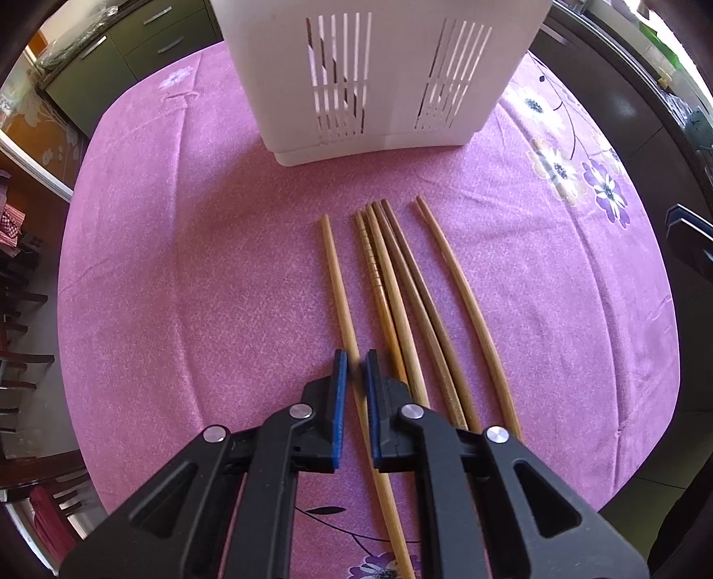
### Could you estimate how far the white slotted utensil holder located at [379, 76] is from the camera? Round it. Spell it out.
nine centimetres

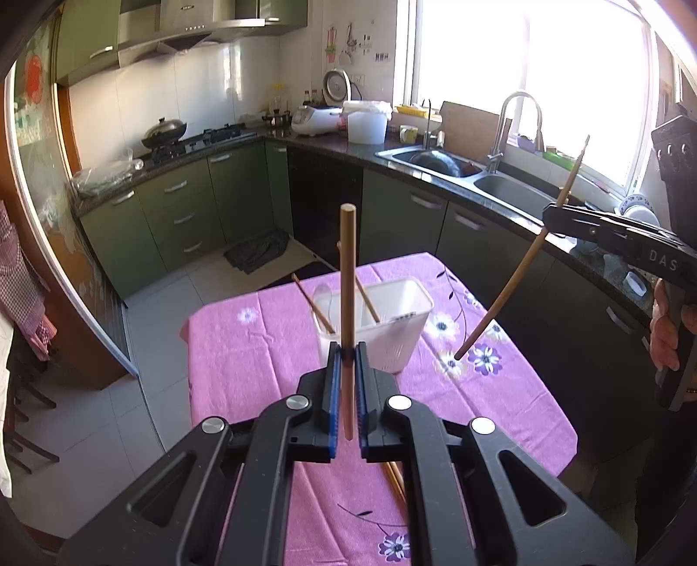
### Could you estimate how far the spot at [192, 285] is from the camera? Round it. Spell it out.
one hundred fifty-nine centimetres

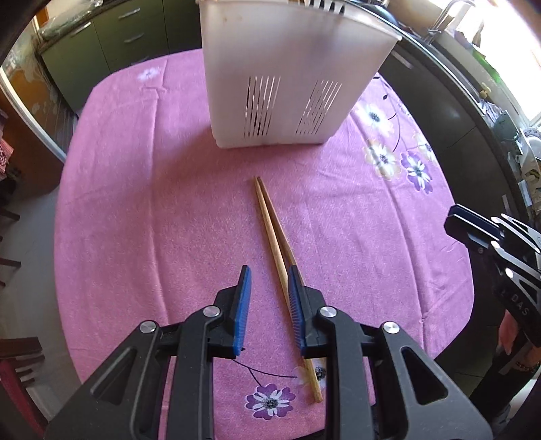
### Could you estimate how far the purple floral tablecloth located at [152, 203] is from the camera? Round it. Spell it out.
eighteen centimetres

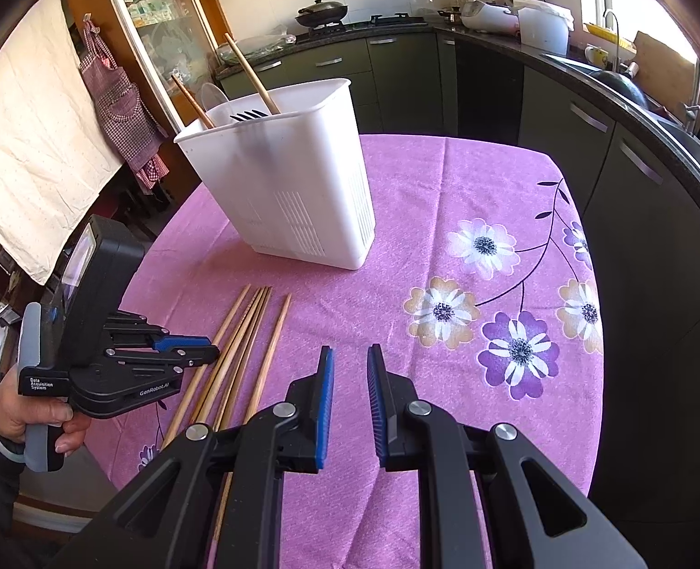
### Could you estimate how far the holder located at [294, 179] is from the camera? Round it. Spell it out.
eighteen centimetres

